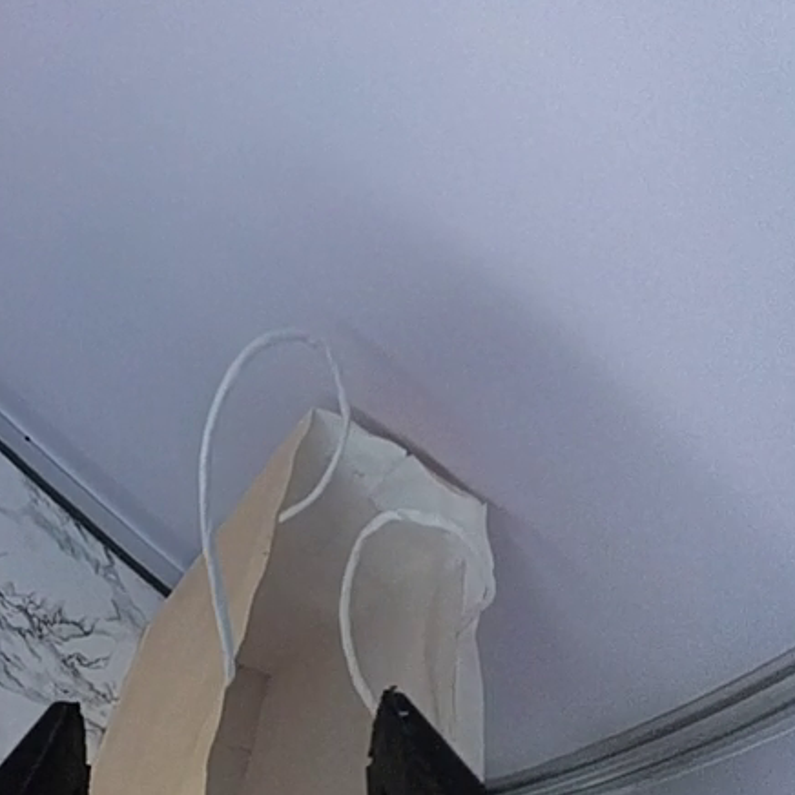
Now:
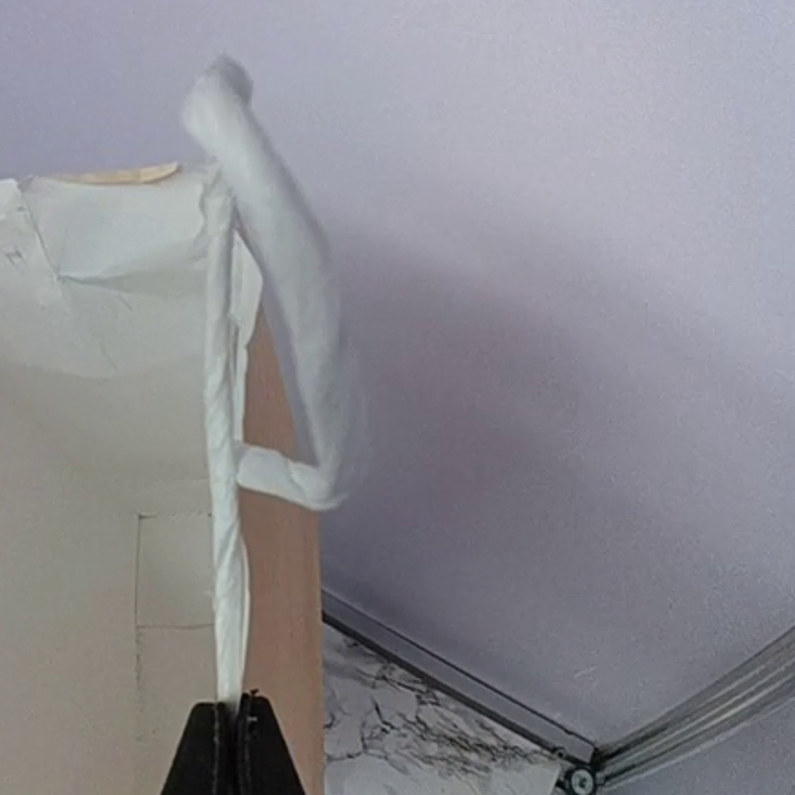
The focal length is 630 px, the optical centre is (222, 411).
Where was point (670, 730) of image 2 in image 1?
[546, 781]
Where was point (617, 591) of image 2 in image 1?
[516, 634]
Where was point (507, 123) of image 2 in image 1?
[503, 90]
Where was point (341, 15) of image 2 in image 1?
out of view
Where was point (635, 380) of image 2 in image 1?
[586, 410]
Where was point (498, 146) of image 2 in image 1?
[486, 115]
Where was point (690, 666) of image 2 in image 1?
[579, 721]
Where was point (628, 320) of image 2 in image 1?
[593, 341]
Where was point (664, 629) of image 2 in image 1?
[559, 681]
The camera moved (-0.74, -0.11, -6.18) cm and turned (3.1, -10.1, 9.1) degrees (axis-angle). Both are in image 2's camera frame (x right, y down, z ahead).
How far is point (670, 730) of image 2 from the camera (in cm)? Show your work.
In image 1: (546, 781)
Lens distortion: too large to triangulate
Depth by eye ≈ 39.8 cm
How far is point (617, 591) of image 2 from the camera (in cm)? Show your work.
In image 1: (516, 634)
Lens distortion: too large to triangulate
Depth by eye ≈ 38.9 cm
